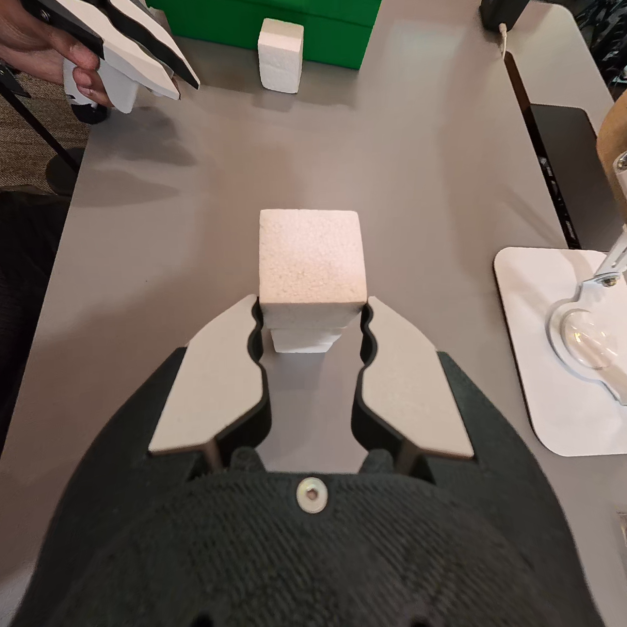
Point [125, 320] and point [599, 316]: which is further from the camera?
Point [599, 316].
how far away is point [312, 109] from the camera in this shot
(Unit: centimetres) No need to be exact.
35 cm.
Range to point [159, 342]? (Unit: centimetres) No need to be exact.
25 cm.
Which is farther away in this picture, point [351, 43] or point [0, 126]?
Point [0, 126].
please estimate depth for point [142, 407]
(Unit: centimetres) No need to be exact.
7 cm.
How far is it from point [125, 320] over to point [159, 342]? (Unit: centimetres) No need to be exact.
4 cm.
